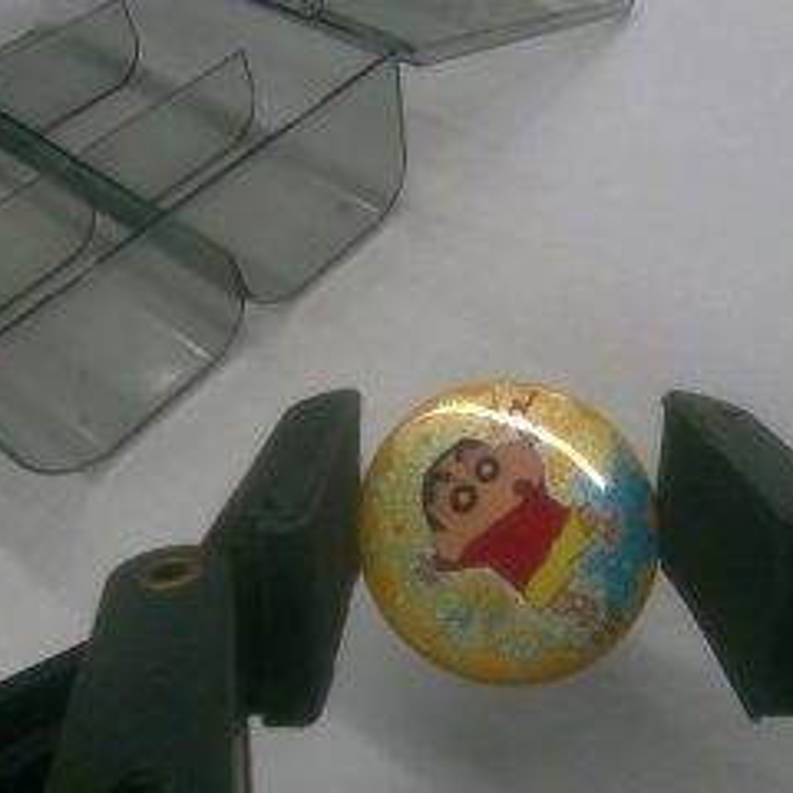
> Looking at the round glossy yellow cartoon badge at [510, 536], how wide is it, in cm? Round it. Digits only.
4
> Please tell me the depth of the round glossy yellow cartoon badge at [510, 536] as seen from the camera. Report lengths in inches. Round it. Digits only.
3
